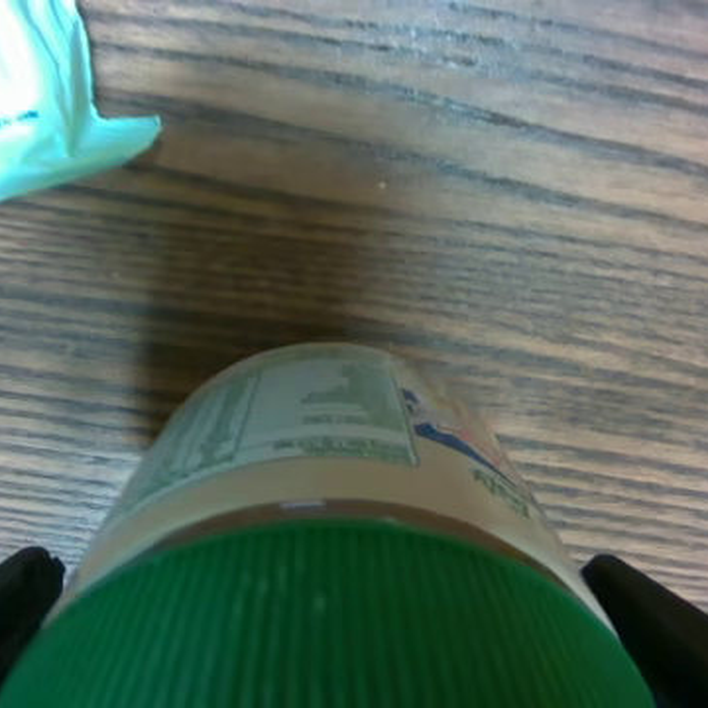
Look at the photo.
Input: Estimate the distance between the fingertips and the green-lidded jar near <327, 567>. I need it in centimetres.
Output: 4.0 cm.
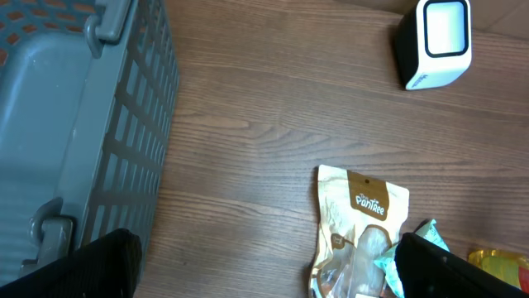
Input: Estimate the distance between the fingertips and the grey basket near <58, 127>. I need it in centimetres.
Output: 41.2 cm.
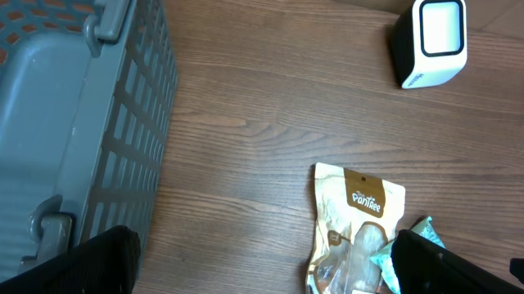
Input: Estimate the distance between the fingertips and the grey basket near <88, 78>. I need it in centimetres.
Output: 14.4 cm.
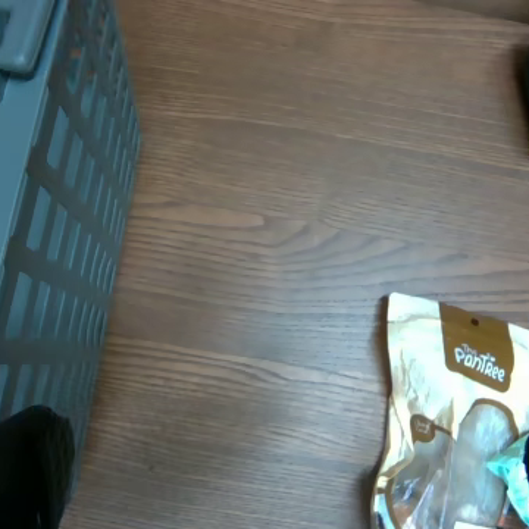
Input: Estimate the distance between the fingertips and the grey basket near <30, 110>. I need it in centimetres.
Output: 14.3 cm.
